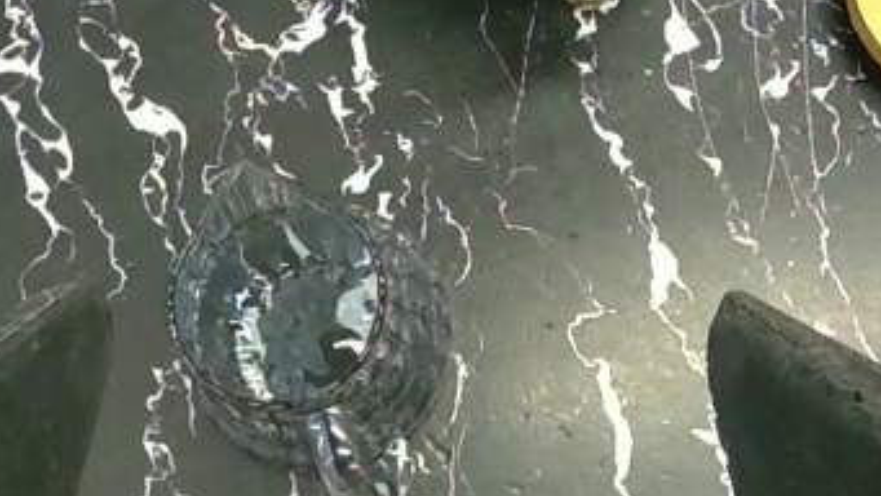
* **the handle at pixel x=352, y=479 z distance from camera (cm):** 33.7
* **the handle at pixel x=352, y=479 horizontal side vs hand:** left
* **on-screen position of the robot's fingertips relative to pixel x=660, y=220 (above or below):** below
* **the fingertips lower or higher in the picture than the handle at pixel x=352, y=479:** higher
